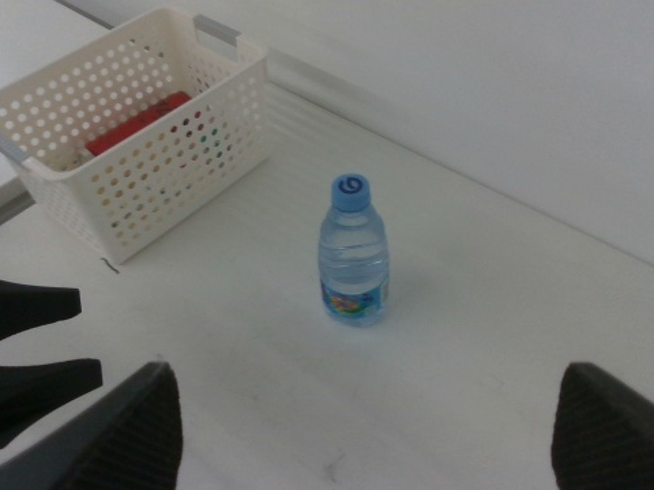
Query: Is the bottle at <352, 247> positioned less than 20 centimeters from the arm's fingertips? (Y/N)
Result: N
